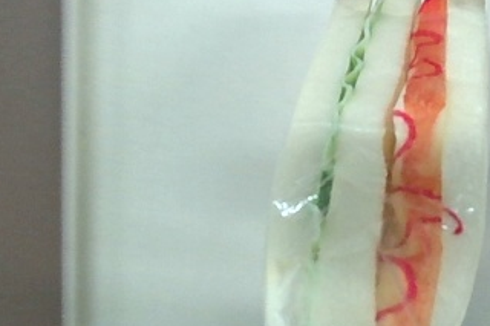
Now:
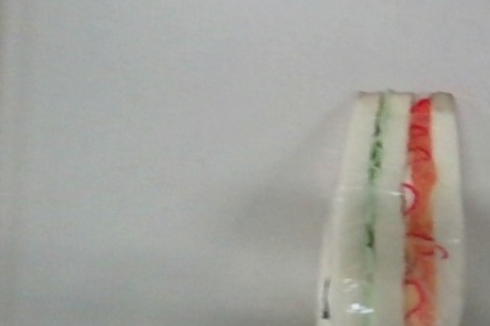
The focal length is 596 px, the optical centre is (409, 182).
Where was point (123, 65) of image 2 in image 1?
[222, 106]
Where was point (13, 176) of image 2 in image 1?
[113, 228]
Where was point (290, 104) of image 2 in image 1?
hidden
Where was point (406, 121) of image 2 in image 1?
moved
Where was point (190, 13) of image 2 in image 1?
[292, 47]
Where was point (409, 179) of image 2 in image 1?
moved
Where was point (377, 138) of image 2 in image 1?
moved
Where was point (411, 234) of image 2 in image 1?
moved
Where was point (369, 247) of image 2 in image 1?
moved
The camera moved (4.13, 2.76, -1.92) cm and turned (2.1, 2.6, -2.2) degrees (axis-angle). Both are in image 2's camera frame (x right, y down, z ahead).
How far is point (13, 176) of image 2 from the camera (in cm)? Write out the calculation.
Match in image 1: (113, 228)
Lens distortion: small
With the camera's turn undone = (113, 228) rotated by (-2.1, -2.6, 2.2) degrees = (75, 239)
Parallax in y = 239 - 176 = 63 px
Pixels from centre = 239 - 182 = 57 px
Depth = (focal length * move down - pixels from centre * move ahead) / parallax = (596 * 2.76 - 57 * (-1.92)) / 63 = (1644.96 - (-109.44)) / 63 = 1754.4 / 63 = 27.8 cm
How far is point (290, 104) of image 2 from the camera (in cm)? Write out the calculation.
Match in image 1: hidden, so can't triangulate
Estimated depth ~ 28.3 cm
